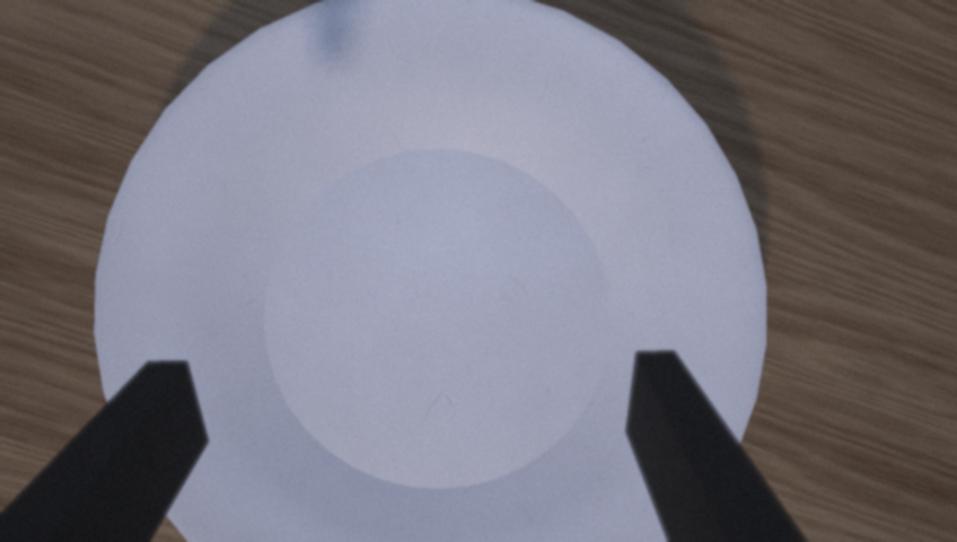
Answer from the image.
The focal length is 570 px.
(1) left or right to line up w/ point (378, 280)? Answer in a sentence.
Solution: Relative to the end effector, point (378, 280) falls on the left.
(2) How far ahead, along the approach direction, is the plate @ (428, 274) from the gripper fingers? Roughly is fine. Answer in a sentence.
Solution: In the gripper's forward direction, the gap from the tips to the plate measures 8cm.
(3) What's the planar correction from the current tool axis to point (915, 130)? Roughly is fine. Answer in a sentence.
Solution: Aiming the tool tip at point (915, 130) without moving forward requires 15cm to the right and 3cm up.
